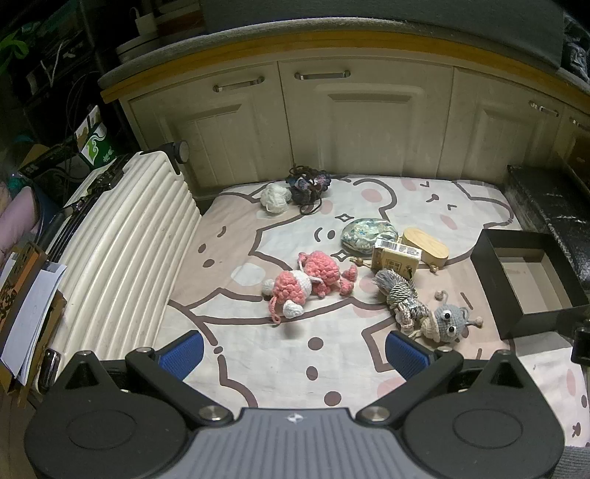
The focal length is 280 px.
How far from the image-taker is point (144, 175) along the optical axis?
1.323ft

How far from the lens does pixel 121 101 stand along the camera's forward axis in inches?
17.76

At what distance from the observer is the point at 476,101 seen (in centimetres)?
41.5

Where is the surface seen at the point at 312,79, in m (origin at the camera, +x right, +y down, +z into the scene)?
(0.031, -0.366, 0.436)

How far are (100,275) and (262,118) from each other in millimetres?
436

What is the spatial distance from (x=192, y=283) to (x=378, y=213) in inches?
15.24

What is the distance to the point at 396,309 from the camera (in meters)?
0.372

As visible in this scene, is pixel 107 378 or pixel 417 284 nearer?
pixel 107 378

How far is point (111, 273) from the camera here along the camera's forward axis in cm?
33.4

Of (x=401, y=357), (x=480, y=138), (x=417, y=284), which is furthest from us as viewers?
(x=480, y=138)

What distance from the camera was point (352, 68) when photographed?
1.356 ft

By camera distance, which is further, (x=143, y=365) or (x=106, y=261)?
(x=106, y=261)

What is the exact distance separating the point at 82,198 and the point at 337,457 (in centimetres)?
54.4

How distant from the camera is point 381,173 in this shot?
0.608m

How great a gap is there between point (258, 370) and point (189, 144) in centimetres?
52.0

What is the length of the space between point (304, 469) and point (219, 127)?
24.70 inches

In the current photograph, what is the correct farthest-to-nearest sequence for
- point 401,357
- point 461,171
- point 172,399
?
point 461,171, point 401,357, point 172,399

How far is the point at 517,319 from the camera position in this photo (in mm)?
290

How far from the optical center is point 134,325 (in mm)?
381

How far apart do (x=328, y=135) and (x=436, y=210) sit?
28.3 cm

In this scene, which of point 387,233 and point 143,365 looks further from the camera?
point 387,233

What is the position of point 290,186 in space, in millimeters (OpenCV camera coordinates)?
(-14, -186, 596)

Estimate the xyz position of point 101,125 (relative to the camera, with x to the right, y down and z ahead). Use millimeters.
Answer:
(-479, -356, 484)
